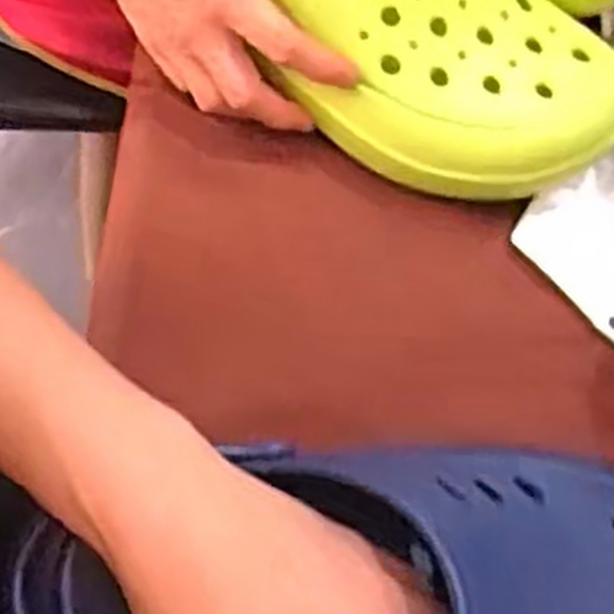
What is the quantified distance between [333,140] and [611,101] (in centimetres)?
12.7

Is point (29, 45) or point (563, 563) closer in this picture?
point (563, 563)

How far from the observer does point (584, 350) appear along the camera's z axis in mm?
495

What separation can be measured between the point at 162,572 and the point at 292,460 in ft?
0.237

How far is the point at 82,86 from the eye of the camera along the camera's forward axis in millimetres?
704

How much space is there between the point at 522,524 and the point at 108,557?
0.516 feet

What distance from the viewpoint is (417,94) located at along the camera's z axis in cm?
47.3

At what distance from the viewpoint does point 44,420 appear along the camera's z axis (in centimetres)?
34.5

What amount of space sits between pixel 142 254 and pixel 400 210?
0.423 feet

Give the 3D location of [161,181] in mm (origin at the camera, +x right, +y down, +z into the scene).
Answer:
(-74, -64, 494)

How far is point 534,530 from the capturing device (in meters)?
0.401

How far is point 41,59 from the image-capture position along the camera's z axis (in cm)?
68.5

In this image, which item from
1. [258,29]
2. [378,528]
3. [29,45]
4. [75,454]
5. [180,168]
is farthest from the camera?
[29,45]

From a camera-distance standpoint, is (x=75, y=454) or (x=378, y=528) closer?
(x=75, y=454)

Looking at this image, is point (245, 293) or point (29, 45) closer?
point (245, 293)

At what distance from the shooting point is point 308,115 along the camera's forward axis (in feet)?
1.595

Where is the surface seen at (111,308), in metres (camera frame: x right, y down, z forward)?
(-0.098, 0.001, 0.489)

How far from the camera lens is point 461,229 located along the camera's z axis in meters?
0.499

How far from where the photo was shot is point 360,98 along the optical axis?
46.9 cm

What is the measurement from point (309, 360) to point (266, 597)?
16.4 centimetres

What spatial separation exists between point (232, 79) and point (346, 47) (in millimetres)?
55

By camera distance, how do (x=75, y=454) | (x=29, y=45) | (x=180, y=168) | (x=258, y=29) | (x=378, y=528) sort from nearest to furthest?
(x=75, y=454) → (x=378, y=528) → (x=258, y=29) → (x=180, y=168) → (x=29, y=45)

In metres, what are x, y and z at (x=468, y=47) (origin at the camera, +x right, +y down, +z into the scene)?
(0.074, -0.122, 0.472)
